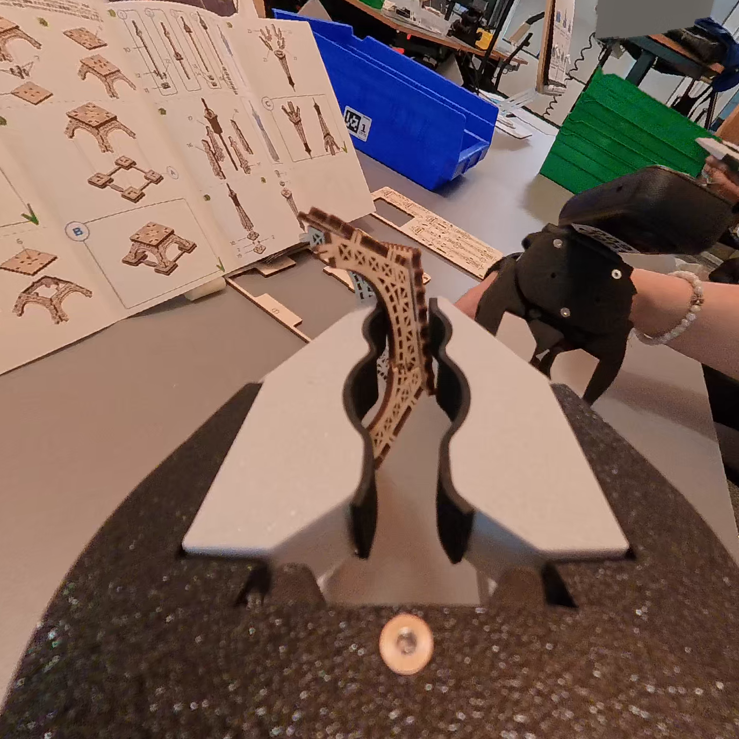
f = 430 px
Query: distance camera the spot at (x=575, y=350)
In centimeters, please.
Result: The camera is 24.5 centimetres from the spot at (x=575, y=350).
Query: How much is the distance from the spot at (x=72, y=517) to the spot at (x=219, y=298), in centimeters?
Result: Estimated: 15.3 centimetres.
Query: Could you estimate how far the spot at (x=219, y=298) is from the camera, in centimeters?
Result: Roughly 29.2 centimetres.
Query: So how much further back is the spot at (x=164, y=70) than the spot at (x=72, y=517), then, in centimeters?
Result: About 9.3 centimetres further away.
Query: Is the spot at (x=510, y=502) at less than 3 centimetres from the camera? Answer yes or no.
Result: no
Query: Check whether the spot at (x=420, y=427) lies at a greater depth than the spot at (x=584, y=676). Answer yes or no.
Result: yes
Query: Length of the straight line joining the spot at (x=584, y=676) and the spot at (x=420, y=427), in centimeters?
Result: That's roughly 22.3 centimetres.
